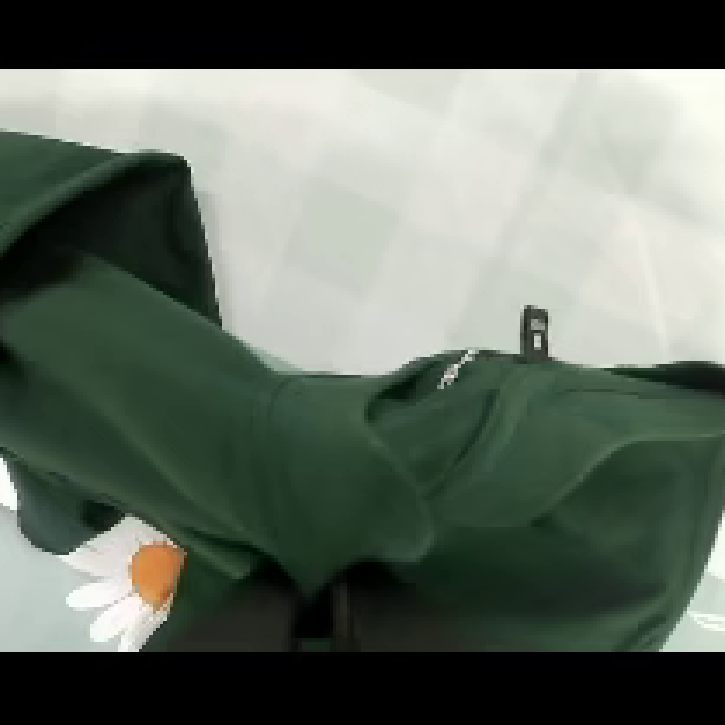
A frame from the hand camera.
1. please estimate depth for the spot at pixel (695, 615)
35.4 centimeters
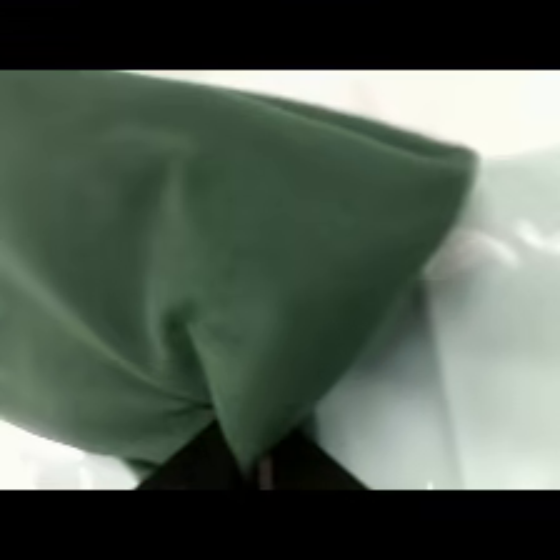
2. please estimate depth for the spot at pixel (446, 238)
14.7 centimeters
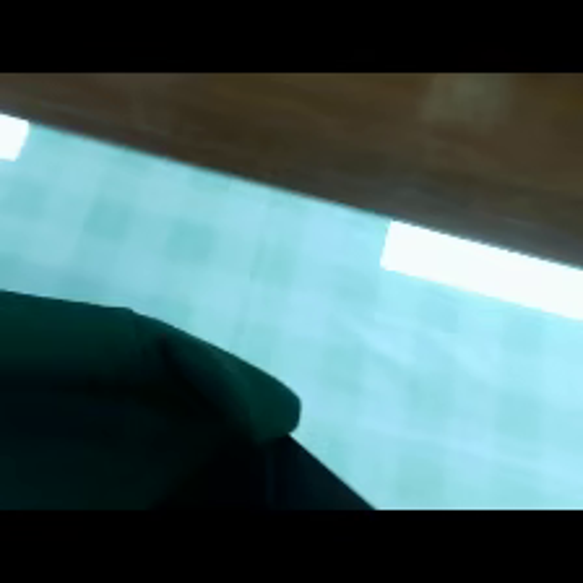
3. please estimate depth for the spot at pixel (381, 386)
52.2 centimeters
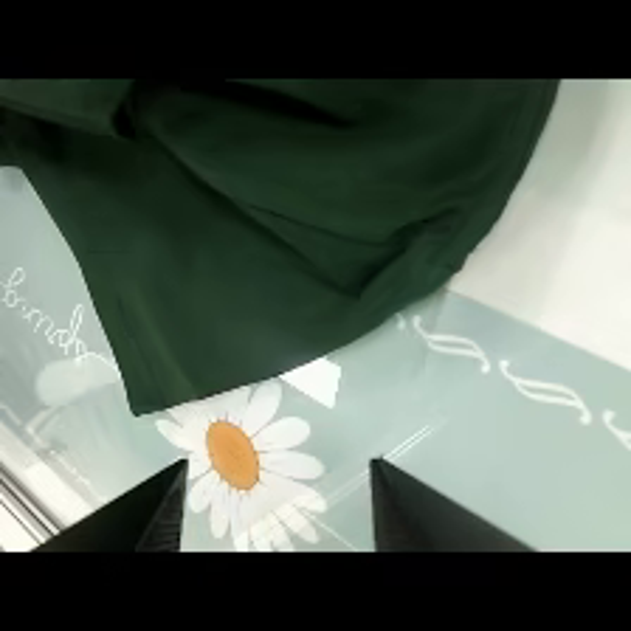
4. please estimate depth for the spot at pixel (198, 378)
33.9 centimeters
